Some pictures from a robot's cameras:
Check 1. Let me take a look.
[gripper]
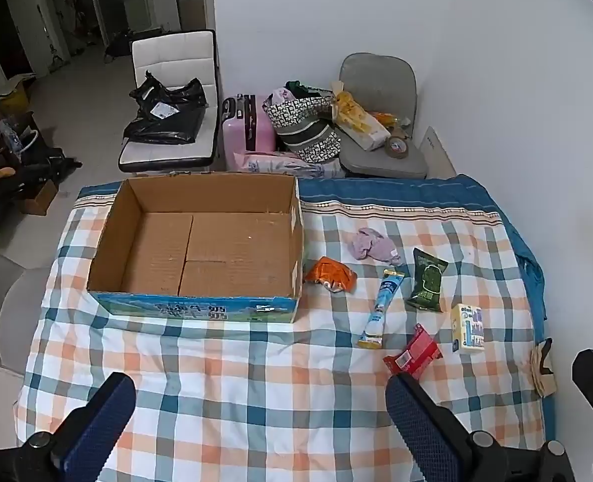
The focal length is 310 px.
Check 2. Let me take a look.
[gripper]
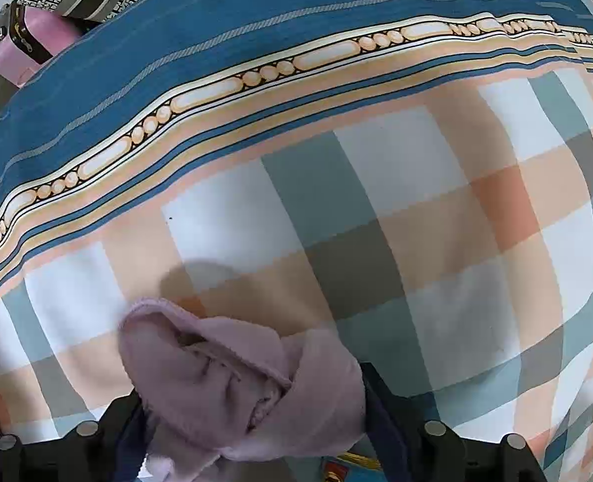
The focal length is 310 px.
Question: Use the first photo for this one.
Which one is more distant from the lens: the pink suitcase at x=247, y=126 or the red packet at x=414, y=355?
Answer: pink suitcase

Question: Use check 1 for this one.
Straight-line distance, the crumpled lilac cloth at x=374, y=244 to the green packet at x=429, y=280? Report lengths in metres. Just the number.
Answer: 0.127

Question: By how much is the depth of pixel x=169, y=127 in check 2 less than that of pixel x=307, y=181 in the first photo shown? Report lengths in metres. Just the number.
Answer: 0.612

